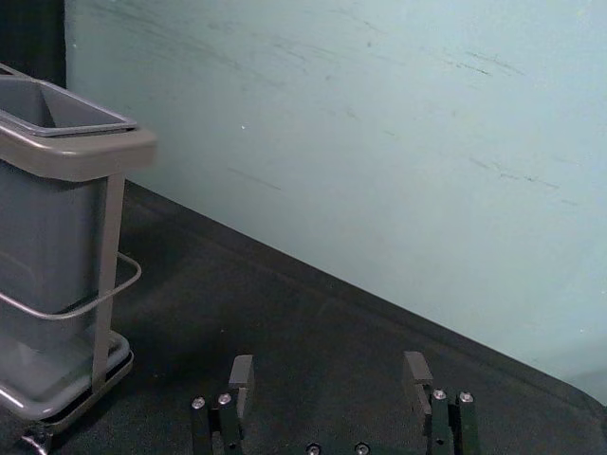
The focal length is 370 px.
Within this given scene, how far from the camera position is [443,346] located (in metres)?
0.360

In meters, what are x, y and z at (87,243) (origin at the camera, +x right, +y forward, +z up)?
(-0.102, 0.176, -0.007)

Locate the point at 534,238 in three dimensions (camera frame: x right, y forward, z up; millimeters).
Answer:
(393, 630, -17)

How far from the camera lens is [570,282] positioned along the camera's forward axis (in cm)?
63.6

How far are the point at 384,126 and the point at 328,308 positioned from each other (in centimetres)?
39.2

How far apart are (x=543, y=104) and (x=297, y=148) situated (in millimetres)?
403

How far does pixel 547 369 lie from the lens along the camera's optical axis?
70.0 centimetres

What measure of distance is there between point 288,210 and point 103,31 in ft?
1.697

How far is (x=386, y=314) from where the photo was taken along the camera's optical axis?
383mm

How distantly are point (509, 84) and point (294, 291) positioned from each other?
1.543 ft

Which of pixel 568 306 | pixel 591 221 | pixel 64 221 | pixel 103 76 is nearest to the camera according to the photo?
pixel 64 221

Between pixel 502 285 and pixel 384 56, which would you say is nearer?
pixel 384 56

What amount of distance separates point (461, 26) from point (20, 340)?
0.644 metres

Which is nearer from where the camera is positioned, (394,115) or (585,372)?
(394,115)

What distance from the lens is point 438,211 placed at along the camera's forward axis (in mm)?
664

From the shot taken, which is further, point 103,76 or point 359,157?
point 103,76

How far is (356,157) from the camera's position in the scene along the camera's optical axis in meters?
0.675

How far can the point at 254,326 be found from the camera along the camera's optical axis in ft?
1.039

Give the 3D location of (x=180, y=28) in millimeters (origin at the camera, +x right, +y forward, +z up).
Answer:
(-228, 692, 373)

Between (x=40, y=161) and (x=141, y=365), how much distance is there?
0.171 meters

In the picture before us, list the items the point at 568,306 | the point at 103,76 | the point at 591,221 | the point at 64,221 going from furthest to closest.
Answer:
the point at 103,76, the point at 568,306, the point at 591,221, the point at 64,221

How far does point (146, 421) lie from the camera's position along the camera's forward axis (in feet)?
0.724

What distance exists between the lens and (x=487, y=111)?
587 mm
